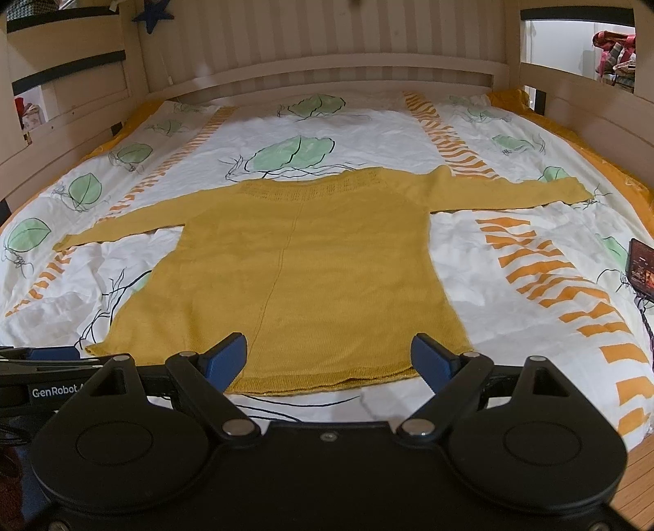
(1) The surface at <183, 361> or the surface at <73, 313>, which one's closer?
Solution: The surface at <183, 361>.
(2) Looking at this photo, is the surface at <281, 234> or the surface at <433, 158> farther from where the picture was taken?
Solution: The surface at <433, 158>.
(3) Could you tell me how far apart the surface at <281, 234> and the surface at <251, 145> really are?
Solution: 56.8 cm.
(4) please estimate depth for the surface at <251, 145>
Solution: 87.6 cm.
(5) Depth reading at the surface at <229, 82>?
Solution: 124.3 cm.
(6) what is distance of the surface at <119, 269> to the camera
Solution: 41.8 cm.
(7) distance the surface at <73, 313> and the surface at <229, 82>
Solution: 135.5 cm.
